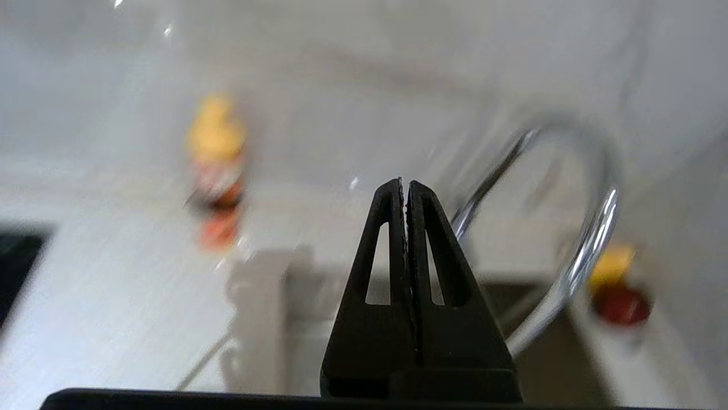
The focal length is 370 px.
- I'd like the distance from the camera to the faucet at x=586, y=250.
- about 35.3 cm
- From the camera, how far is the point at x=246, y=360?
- about 45.2 cm
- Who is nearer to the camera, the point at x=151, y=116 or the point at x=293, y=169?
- the point at x=151, y=116
